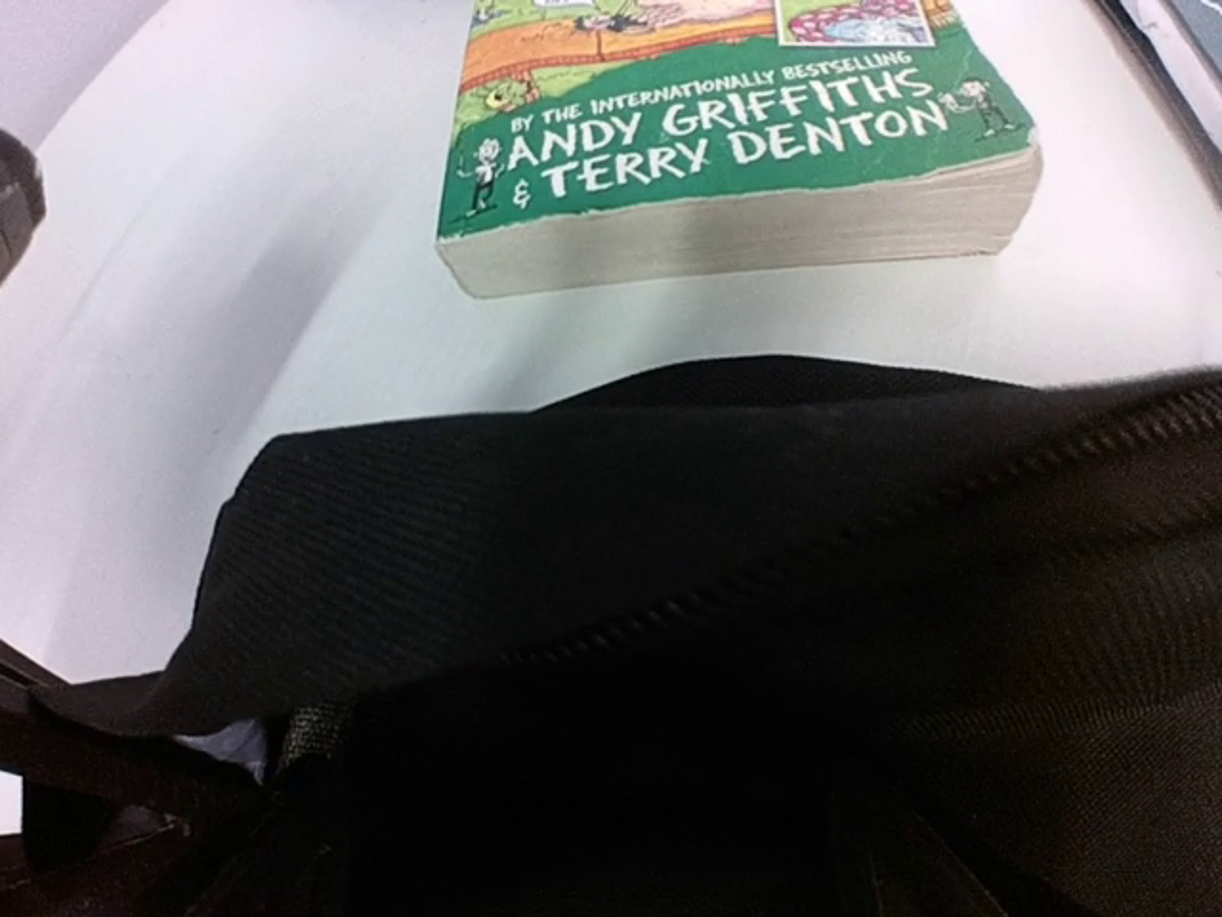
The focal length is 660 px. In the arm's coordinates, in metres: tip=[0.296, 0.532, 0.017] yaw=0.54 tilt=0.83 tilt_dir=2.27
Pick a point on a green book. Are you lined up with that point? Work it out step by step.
Green book: pixel (638, 138)
Spot straight below the gripper: (624, 776)
Gap right in the picture ≈ 0.009 m
Gap up in the picture ≈ 0.122 m
Picture right, in the arm's axes = (cos(yaw), sin(yaw)) = (cos(0.54), sin(0.54)) = (0.858, 0.514)
Picture up, in the arm's axes = (-sin(yaw), cos(yaw)) = (-0.514, 0.858)
Move = gap right × picture right + gap up × picture up = 0.009 × (0.858, 0.514) + 0.122 × (-0.514, 0.858) = (-0.055, 0.109) m
New position = tip + move = (0.296, 0.532) + (-0.055, 0.109) = (0.241, 0.641) m
Distance to move = √((-0.055)² + 0.109²) = 0.122 m
Lined up (within 0.02 m)? 0.122 ≥ 0.02, so no
